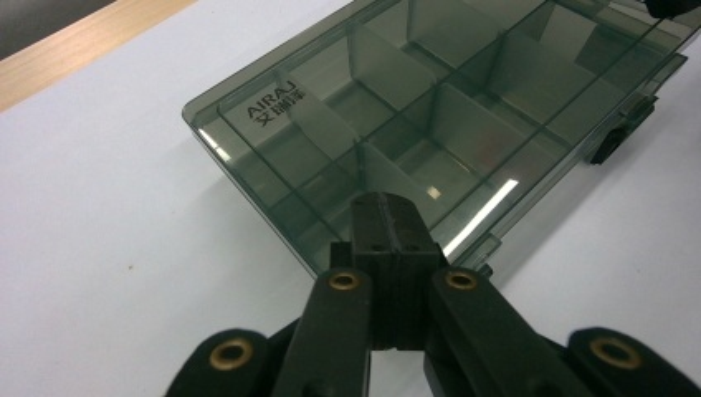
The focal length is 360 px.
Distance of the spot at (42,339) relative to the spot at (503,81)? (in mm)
263 millimeters

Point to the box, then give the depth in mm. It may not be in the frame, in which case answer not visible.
(430,106), 173 millimeters

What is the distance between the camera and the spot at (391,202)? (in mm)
111 millimeters

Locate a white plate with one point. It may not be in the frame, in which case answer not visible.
not visible

